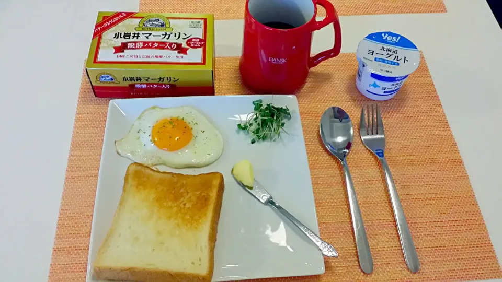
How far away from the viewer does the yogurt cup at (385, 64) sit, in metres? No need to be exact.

Depth: 0.53 m.

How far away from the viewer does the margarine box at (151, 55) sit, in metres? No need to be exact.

Depth: 0.52 m.

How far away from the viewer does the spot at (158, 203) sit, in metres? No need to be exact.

Depth: 0.47 m.

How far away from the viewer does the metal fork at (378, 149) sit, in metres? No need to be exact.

Depth: 0.52 m.

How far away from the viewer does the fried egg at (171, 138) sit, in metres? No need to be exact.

Depth: 0.50 m.

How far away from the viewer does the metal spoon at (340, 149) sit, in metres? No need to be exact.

Depth: 0.52 m.

